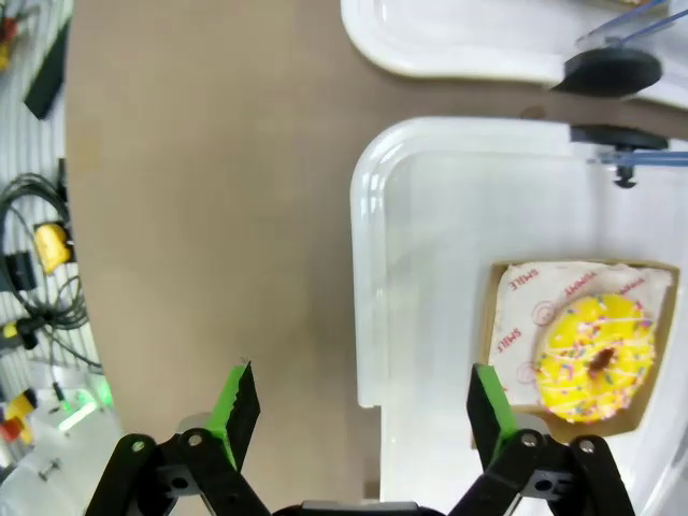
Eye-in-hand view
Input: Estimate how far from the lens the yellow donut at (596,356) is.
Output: Close to 0.214 m.
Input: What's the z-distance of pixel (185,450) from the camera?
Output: Maybe 0.091 m.
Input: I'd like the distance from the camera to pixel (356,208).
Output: The depth is 0.222 m.
